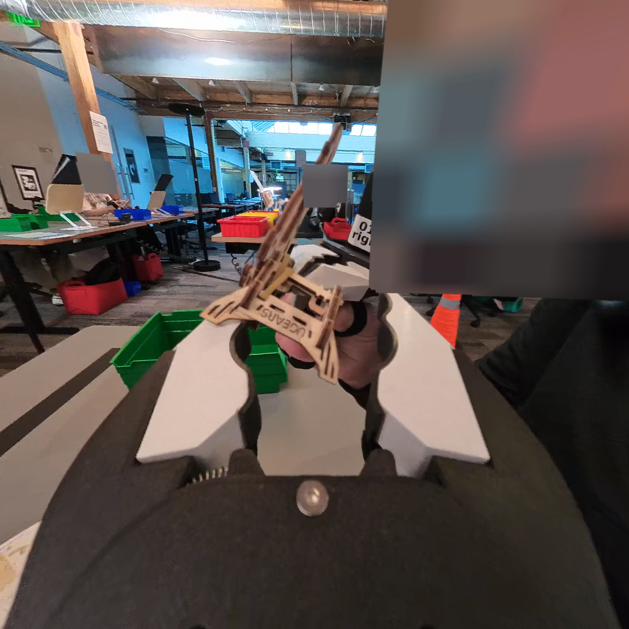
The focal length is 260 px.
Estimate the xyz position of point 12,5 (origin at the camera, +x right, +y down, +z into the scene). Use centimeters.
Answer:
(-299.7, -306.8, 261.7)

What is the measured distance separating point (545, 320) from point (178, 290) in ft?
10.68

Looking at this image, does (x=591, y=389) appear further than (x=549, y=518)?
Yes

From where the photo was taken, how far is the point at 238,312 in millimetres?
106

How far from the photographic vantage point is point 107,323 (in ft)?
7.20

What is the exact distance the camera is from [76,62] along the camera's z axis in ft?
10.28

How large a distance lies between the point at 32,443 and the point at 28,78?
7.41 meters

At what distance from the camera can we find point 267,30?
2839 millimetres

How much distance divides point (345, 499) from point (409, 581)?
14mm

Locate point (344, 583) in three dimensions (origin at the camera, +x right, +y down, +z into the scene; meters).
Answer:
(0.005, 0.040, 0.040)

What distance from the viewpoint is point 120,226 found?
234.3 centimetres

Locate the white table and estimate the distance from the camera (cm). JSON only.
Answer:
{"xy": [51, 374], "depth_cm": 56.1}

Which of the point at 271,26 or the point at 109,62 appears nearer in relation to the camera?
the point at 271,26

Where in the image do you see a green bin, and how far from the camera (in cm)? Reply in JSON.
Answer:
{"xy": [146, 347], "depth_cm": 55.0}

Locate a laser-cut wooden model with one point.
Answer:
(282, 299)

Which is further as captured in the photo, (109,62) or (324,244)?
(109,62)

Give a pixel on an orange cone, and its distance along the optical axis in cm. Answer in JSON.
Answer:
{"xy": [447, 316], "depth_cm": 166.5}

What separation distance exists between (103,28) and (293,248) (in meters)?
5.37

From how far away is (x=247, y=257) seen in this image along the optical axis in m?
4.50

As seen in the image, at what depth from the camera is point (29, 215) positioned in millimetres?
2030

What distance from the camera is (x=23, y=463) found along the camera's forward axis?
1.247ft
